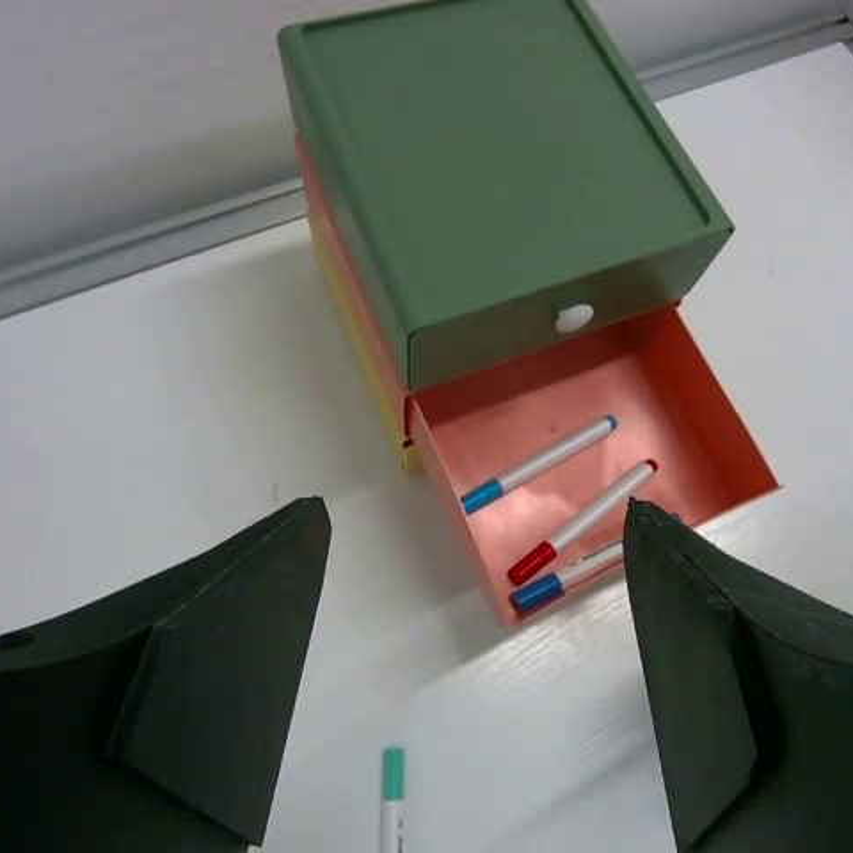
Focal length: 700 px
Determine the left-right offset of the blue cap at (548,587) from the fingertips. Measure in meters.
0.037 m to the right, roughly.
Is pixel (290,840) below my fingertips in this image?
Yes.
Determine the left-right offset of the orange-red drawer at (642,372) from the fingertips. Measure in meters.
0.109 m to the right, roughly.
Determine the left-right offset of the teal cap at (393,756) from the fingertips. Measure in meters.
0.062 m to the left, roughly.
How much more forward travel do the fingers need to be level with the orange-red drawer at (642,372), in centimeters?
The orange-red drawer at (642,372): 26.4 cm.
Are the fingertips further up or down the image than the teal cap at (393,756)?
The fingertips are further up in the image.
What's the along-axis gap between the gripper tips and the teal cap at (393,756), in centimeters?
Roughly 4.4 cm ahead of the tips.
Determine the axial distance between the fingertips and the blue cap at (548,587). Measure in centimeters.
Roughly 11.6 cm ahead of the tips.
